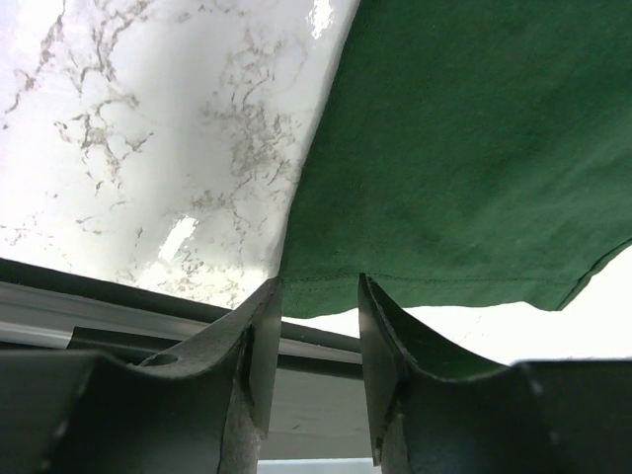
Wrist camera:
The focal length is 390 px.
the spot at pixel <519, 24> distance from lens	11.0 cm
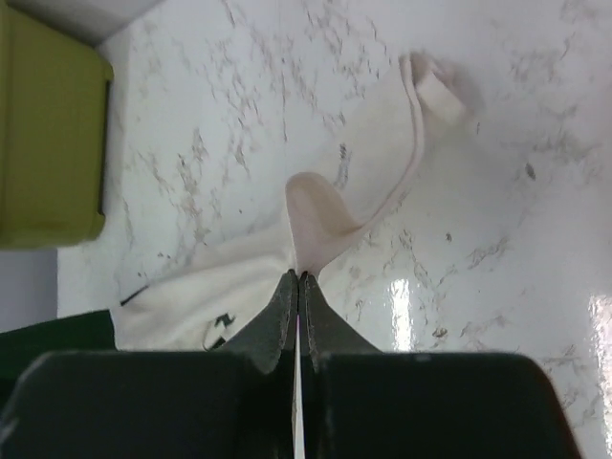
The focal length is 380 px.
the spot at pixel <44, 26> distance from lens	55.6 cm
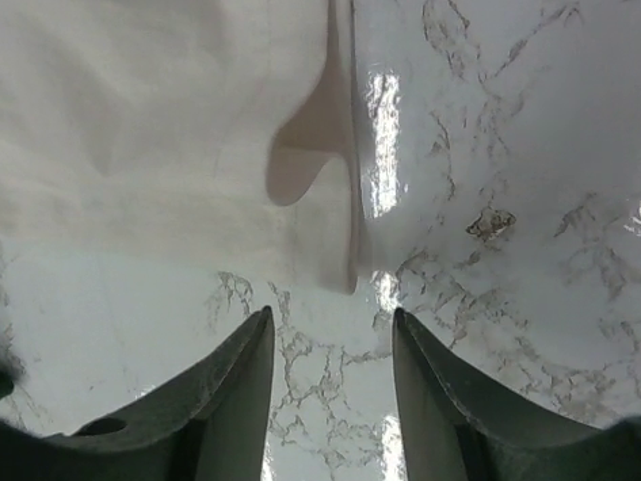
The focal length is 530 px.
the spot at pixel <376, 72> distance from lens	14.7 cm
